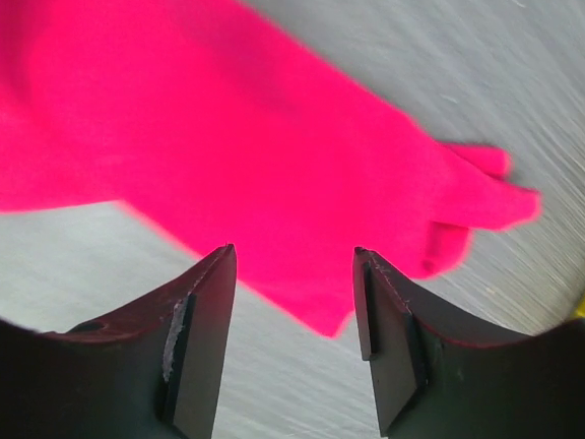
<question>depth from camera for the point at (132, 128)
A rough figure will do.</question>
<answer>185 mm</answer>
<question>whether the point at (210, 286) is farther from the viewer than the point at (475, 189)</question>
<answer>no</answer>
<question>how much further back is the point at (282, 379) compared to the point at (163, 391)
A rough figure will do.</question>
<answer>209 mm</answer>
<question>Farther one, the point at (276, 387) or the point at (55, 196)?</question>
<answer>the point at (276, 387)</answer>
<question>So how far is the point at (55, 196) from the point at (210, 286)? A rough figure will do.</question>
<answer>142 mm</answer>
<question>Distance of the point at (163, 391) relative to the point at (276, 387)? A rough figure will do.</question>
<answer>229 mm</answer>
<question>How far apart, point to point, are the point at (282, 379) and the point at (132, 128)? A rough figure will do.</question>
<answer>197 mm</answer>
